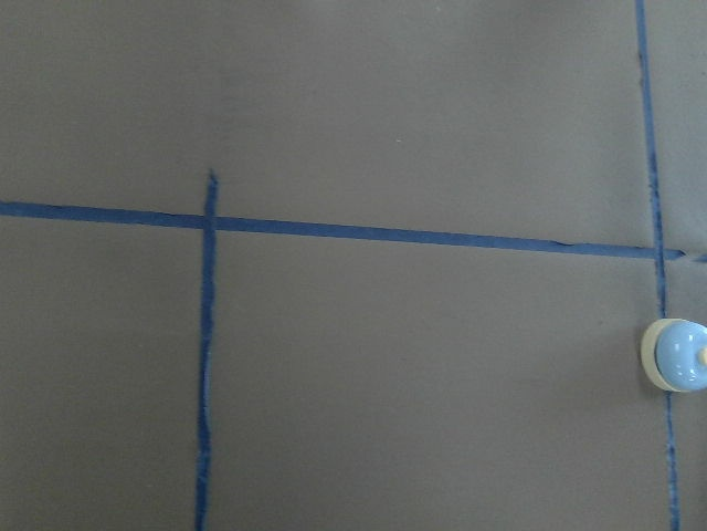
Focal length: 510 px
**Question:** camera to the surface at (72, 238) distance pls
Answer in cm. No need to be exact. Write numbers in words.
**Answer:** thirty-six centimetres

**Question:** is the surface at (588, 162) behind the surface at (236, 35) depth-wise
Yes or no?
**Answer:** yes

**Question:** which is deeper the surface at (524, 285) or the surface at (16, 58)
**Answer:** the surface at (524, 285)

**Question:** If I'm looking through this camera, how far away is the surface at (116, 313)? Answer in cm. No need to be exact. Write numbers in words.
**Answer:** thirty-six centimetres

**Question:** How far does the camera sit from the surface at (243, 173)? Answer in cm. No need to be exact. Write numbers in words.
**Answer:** thirty-nine centimetres

